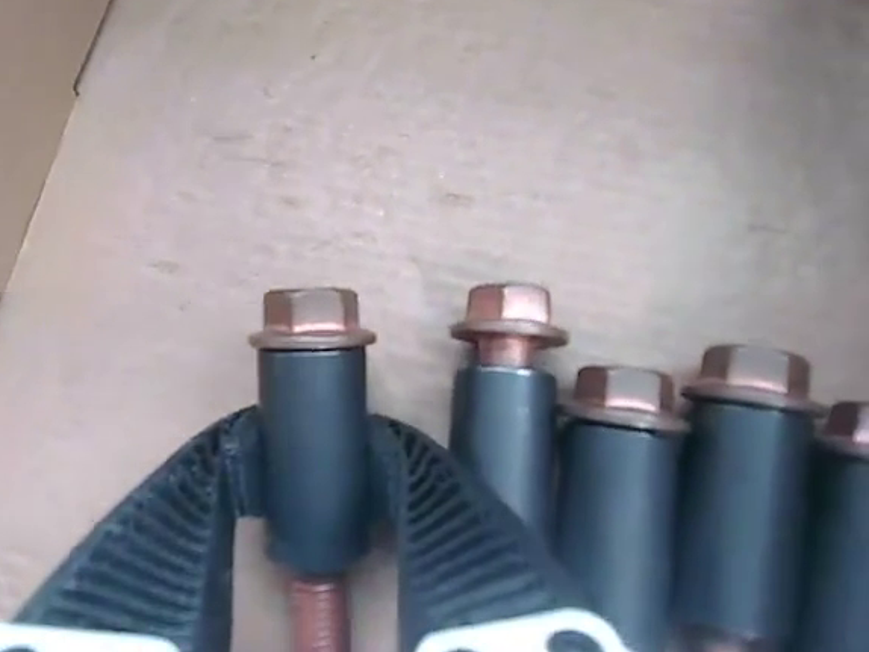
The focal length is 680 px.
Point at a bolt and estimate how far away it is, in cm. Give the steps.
Position in the image: (507, 322)
Endpoints: (453, 326), (554, 326)
Apparent size = 554 - 453 = 101 px
Actual size ≈ 1.8 cm
Distance from the camera = focal length * actual size / apparent size = 680 * 1.8 / 101 = 12.1 cm
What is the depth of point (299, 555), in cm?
11.1
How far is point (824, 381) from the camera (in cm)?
12.9
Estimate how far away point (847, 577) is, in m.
0.103
